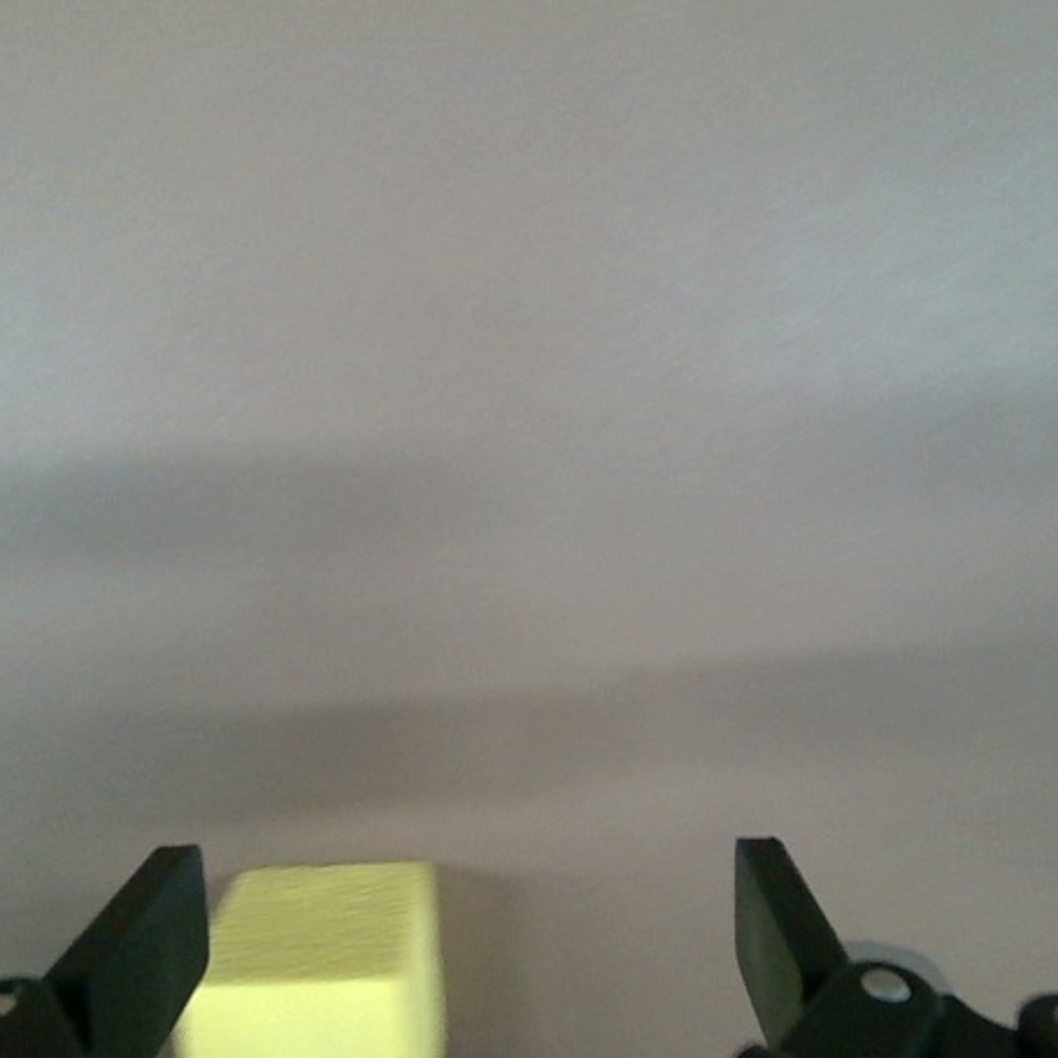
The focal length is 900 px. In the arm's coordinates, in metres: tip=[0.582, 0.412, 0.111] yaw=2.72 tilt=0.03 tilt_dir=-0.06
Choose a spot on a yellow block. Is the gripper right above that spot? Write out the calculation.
Yellow block: pixel (315, 968)
Going straight down, the gripper lands at: (504, 673)
Offset right in the picture ≈ -0.048 m
Offset up in the picture ≈ -0.063 m
Picture right, in the arm's axes = (cos(yaw), sin(yaw)) = (cos(2.72), sin(2.72)) = (-0.912, 0.409)
Picture up, in the arm's axes = (-sin(yaw), cos(yaw)) = (-0.409, -0.912)
Move = offset right · picture right + offset up · picture up = -0.048 · (-0.912, 0.409) + (-0.063) · (-0.409, -0.912) = (0.070, 0.038) m
New position = tip + move = (0.582, 0.412) + (0.070, 0.038) = (0.652, 0.450) m
Distance to move = √(0.070² + 0.038²) = 0.080 m
Lined up (within 0.02 m)? 0.080 ≥ 0.02, so no
